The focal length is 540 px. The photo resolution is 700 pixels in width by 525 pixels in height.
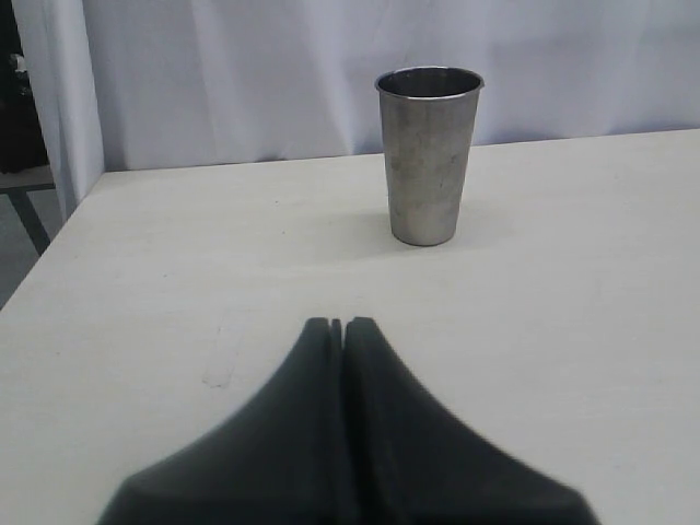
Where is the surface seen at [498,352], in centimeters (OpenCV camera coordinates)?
(10.4, 8.0, 37.5)

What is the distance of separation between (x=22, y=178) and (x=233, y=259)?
23.17 inches

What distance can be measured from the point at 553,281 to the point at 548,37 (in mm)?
335

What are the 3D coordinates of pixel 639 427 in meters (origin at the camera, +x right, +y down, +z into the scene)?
(0.171, 0.111, 0.319)

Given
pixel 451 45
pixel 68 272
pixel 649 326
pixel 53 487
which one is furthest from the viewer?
pixel 451 45

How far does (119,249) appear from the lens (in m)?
0.517

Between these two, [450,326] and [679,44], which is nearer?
[450,326]

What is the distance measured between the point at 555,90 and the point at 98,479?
61.7 centimetres

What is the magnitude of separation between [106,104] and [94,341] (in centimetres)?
33.1

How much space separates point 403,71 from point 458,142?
9.2cm

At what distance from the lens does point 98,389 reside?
14.46 inches

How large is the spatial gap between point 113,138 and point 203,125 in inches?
4.33

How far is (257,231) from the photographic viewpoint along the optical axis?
53.2cm

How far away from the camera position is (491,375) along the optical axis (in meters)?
0.358

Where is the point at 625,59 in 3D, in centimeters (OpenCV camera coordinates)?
(33.0, -21.2, 64.8)

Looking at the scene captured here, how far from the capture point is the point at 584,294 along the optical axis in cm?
42.2

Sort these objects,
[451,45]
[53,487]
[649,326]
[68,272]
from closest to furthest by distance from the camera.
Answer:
[53,487], [649,326], [68,272], [451,45]

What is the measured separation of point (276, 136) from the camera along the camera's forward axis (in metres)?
0.660

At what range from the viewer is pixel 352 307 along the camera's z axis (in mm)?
425

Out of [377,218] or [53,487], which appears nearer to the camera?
[53,487]

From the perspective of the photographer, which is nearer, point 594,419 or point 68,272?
point 594,419

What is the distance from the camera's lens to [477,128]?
0.683m

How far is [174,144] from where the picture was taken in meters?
0.658
